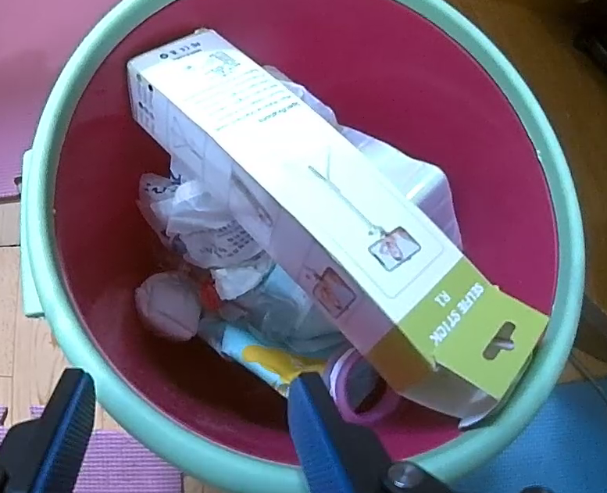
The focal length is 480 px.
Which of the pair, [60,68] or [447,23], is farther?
[60,68]

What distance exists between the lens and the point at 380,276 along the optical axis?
174 millimetres

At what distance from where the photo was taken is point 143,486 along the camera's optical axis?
13.55 inches

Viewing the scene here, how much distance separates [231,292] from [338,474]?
0.697 ft

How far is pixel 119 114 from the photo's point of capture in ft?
0.717

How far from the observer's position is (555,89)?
408mm

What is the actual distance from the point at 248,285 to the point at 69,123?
144mm

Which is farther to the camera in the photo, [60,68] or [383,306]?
[60,68]

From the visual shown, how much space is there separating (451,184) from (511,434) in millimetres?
148

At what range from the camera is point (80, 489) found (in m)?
0.332

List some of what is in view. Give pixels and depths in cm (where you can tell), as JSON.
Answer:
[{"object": "waste bin", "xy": [569, 224], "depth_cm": 19.9}, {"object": "small pink ring", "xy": [355, 395]}]

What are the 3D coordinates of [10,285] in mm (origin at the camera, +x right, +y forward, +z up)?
(-265, 375, -36)

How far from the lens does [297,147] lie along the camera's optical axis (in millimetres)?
196

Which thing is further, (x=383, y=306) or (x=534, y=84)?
(x=534, y=84)

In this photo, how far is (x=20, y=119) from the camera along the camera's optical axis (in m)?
0.426

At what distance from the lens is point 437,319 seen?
0.170 metres

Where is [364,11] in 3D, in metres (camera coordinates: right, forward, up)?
(0.038, 0.235, 0.125)

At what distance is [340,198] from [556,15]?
0.464 m
